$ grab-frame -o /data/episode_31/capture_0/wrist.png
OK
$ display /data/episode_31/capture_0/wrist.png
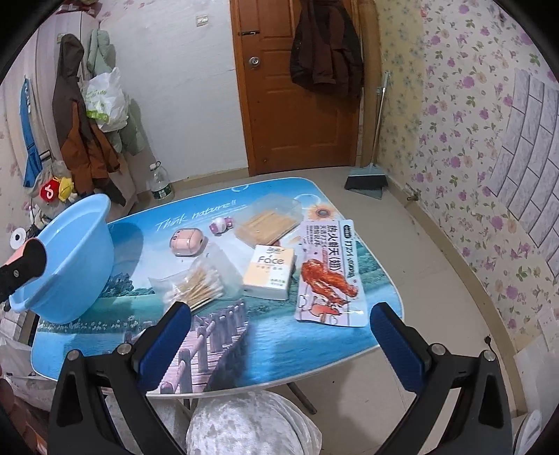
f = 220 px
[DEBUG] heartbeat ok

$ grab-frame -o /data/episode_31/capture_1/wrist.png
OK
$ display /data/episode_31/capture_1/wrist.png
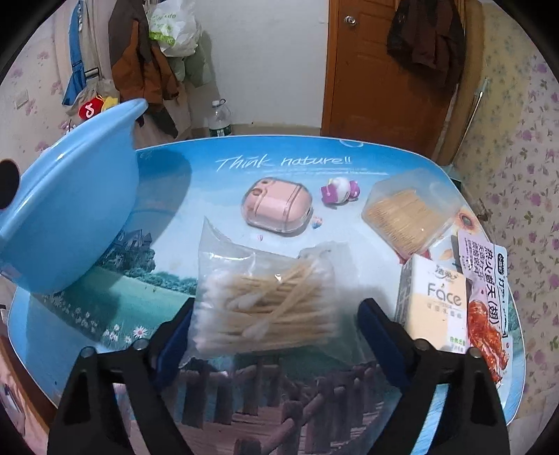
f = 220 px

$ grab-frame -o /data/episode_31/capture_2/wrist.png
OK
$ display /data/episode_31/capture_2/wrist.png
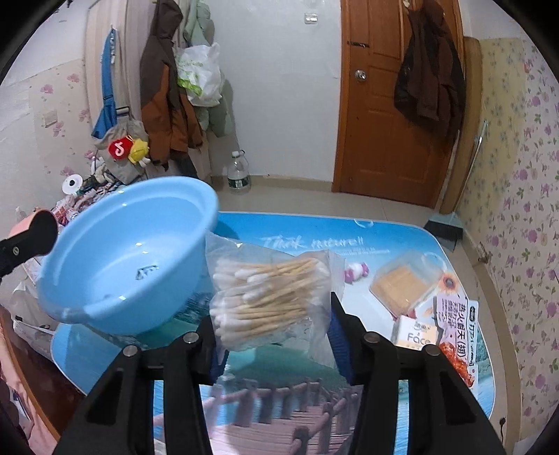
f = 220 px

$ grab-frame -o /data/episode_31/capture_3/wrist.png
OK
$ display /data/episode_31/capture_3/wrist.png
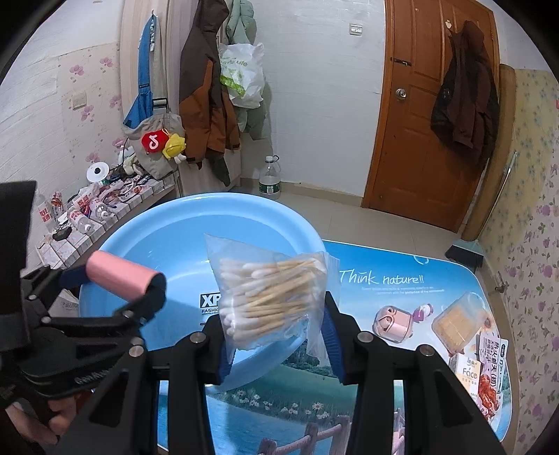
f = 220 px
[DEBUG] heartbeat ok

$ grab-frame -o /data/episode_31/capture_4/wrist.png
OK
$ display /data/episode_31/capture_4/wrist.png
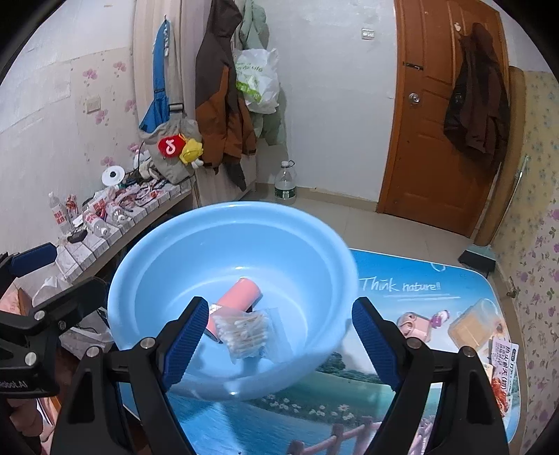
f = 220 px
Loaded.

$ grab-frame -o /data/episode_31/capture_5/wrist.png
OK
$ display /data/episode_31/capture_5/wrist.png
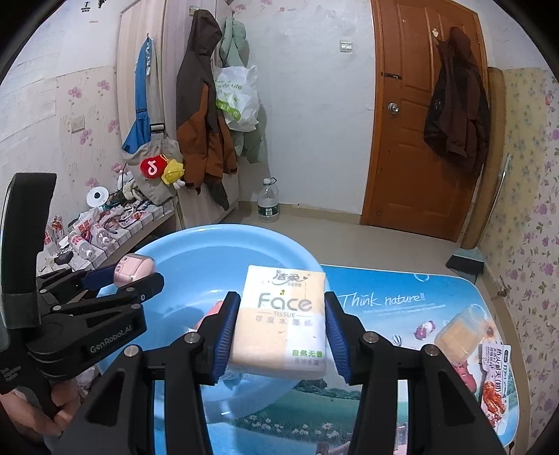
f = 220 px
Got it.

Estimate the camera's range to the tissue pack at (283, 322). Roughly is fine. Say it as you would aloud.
Ten centimetres
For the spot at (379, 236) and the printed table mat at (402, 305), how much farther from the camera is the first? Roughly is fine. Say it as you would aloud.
One hundred seventeen centimetres
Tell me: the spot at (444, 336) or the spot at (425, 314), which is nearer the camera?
The spot at (444, 336)
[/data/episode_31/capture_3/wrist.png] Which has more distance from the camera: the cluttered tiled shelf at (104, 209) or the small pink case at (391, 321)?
The cluttered tiled shelf
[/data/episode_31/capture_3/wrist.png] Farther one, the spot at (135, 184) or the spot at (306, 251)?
The spot at (135, 184)
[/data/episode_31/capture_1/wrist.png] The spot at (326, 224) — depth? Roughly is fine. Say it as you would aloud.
Sixteen centimetres
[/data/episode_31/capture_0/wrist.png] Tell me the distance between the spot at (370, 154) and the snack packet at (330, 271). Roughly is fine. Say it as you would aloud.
One hundred fifty-one centimetres
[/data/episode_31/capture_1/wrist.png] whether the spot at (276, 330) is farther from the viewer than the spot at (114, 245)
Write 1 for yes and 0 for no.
0
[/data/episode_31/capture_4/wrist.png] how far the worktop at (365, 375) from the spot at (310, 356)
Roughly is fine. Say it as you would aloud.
Twelve centimetres
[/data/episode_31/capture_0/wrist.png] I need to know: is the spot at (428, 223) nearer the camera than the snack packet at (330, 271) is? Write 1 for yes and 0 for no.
0
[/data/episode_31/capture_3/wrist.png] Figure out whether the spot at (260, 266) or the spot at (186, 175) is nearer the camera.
The spot at (260, 266)
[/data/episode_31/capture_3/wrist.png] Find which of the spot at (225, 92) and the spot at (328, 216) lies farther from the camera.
The spot at (328, 216)
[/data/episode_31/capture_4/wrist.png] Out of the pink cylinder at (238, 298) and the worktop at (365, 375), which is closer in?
The worktop
